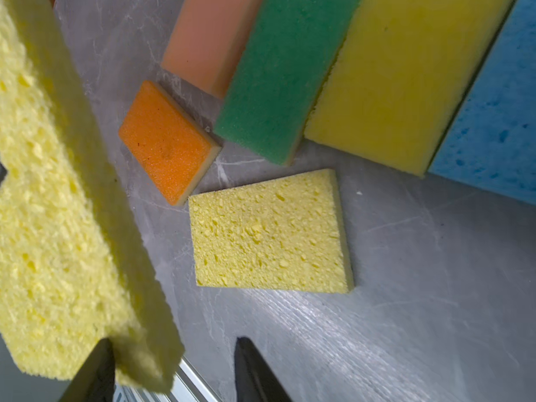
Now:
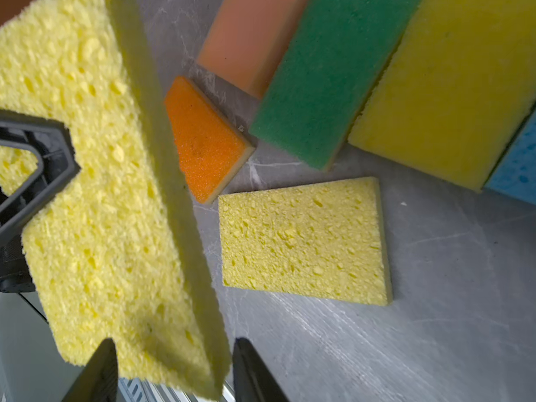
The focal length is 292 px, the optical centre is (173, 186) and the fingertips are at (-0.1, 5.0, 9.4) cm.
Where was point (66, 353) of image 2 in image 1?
[22, 363]
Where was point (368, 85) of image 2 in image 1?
[319, 81]
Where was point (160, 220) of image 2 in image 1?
[86, 215]
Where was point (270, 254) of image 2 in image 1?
[238, 251]
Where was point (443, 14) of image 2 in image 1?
[381, 11]
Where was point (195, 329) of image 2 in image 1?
[137, 324]
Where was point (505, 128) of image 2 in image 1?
[441, 115]
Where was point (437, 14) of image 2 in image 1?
[376, 10]
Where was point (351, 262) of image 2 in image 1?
[313, 253]
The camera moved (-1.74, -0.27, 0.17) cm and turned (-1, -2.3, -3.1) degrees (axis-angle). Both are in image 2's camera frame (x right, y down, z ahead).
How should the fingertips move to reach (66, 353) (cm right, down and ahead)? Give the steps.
In image 1: (22, 363)
Lens distortion: small
Without the rotation = (22, 363) rotated by (1, 2.3, 3.1) degrees = (29, 345)
Shift in x = 29 - 66 = -37 px
Pixels from centre = 29 - 173 = -144 px
Depth = (focal length * move right - pixels from centre * move ahead) / shift = (292 * (-1.74) - (-144) * 0.17) / (-37) = (-508.08 - (-24.48)) / (-37) = -483.6 / (-37) = 13.1 cm
Right of the camera ~ -4.8 cm
Down from the camera ~ 7.0 cm
Offset = (right, down, depth) - fingertips = (-4.8, 7.0, 13.1) - (-0.1, 5.0, 9.4) = (-4.7, 2.0, 3.7) cm
Between the fingers? no
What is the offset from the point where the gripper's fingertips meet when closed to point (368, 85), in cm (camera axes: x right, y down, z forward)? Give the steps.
In image 1: (319, 81)
Lens distortion: small
Without the rotation = (319, 81) rotated by (1, 2.3, 3.1) degrees = (341, 81)
Shift in x = 341 - 368 = -27 px
Pixels from centre = 341 - 173 = 168 px
Depth = (focal length * move right - pixels from centre * move ahead) / shift = (292 * (-1.74) - 168 * 0.17) / (-27) = (-508.08 - 28.56) / (-27) = -536.64 / (-27) = 19.9 cm
Right of the camera ~ 13.3 cm
Down from the camera ~ -6.4 cm
Offset = (right, down, depth) - fingertips = (13.3, -6.4, 19.9) - (-0.1, 5.0, 9.4) = (13.4, -11.4, 10.5) cm
Between the fingers? no
